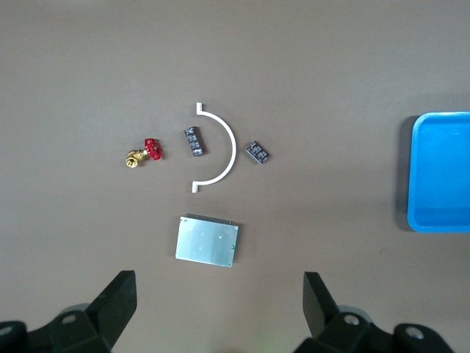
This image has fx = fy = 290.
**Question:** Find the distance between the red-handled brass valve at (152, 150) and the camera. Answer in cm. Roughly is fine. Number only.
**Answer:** 61

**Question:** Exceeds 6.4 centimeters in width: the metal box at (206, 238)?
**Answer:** yes

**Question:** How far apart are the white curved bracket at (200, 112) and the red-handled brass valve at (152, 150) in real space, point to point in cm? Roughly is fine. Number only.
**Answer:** 13

